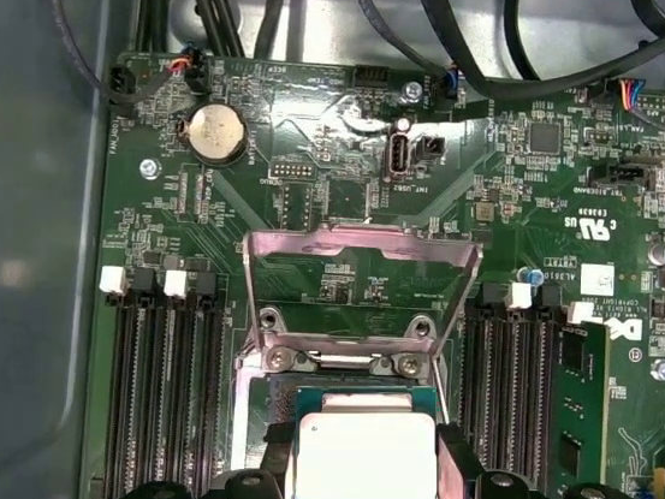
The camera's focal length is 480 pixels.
What's the distance to point (153, 322) from the camera position (cm)? Digits only. -> 16.8
Tell me how far into the scene point (154, 417) sits, measured from the camera. Use cm. Digits only. -> 16.8
Estimate how far point (154, 417) lies from point (238, 332) in the physical scene. Use cm. Digits only. -> 4.2
Could you estimate how far point (238, 332) is from the camera (cm)? Digits only. -> 17.2
